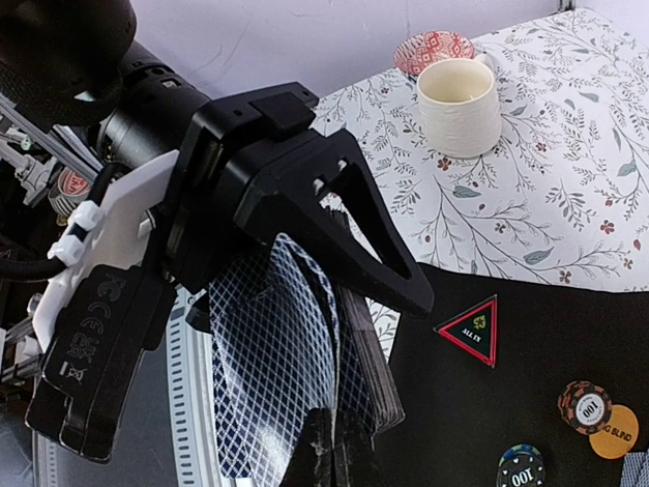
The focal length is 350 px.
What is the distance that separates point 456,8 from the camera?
1.657 ft

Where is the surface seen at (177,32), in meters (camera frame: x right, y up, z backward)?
(-0.238, 0.338, -0.465)

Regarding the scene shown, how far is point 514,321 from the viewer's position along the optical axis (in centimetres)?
29.1

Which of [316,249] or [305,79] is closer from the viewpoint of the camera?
[316,249]

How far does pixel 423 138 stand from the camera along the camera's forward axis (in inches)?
17.09

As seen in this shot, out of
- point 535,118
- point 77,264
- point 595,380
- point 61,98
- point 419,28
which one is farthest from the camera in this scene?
point 419,28

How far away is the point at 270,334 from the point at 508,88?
47.9 centimetres

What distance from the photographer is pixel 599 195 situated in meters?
0.305

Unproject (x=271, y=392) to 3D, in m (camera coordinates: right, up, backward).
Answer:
(-0.017, -0.048, -0.108)

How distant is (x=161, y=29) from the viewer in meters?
0.452

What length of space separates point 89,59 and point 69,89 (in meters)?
0.014

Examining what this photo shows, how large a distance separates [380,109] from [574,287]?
35.7 centimetres

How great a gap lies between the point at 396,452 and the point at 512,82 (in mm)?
489

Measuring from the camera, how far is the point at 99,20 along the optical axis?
86 millimetres

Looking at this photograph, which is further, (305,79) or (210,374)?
(305,79)

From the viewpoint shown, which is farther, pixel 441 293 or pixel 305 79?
pixel 305 79

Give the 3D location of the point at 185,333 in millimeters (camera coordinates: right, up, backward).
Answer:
(-184, -119, -435)

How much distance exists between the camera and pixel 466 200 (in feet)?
1.215

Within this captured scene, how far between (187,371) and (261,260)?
13.60 inches

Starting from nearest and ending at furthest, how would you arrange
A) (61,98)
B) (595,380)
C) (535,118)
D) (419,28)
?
(61,98)
(595,380)
(535,118)
(419,28)

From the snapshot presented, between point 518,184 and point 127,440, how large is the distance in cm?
60.2

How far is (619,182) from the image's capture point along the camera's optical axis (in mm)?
299

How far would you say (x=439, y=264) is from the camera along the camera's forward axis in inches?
13.79
